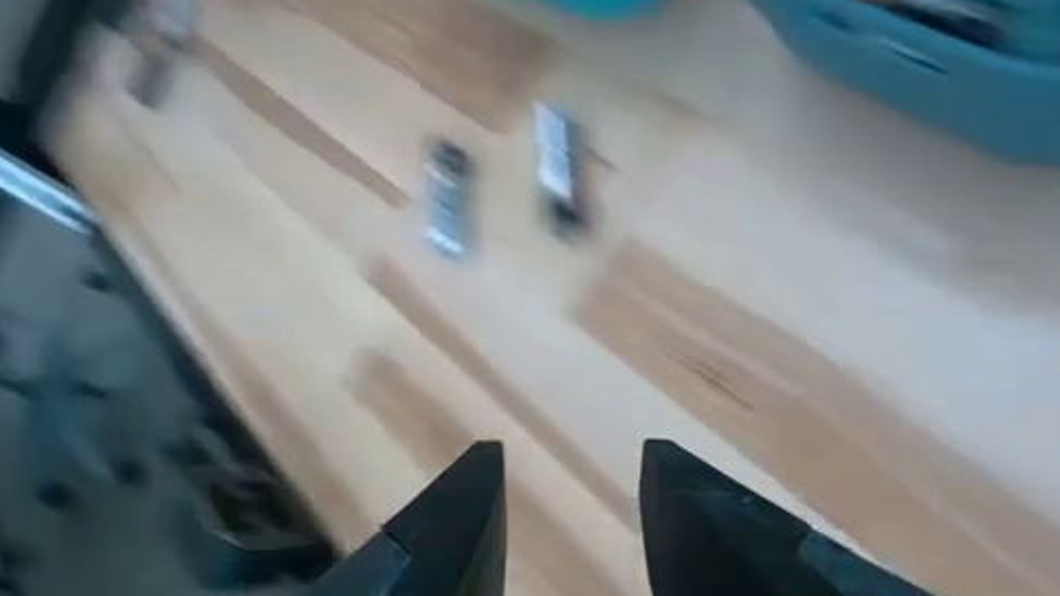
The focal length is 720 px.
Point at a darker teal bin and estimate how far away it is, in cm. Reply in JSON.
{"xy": [1045, 113], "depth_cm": 15.2}
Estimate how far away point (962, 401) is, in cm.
19.9
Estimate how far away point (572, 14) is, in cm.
29.7
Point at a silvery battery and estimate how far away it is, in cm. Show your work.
Location: (449, 161)
Endpoints: (448, 141), (448, 254)
Span in the image = 254 − 141 = 113 px
Real span ≈ 5.0 cm
Depth = focal length × real span ÷ span in the image = 720 × 5.0 ÷ 113 = 31.9 cm
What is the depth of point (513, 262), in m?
0.292
